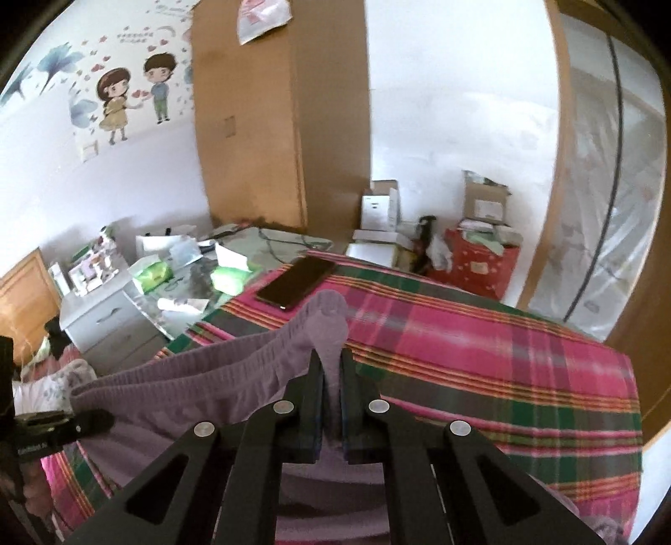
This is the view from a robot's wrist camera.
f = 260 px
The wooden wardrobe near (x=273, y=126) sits 850 millimetres from the camera.
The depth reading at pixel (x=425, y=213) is 1262 millimetres.
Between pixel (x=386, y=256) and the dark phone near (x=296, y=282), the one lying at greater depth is pixel (x=386, y=256).
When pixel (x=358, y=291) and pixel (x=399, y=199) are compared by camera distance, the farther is pixel (x=399, y=199).
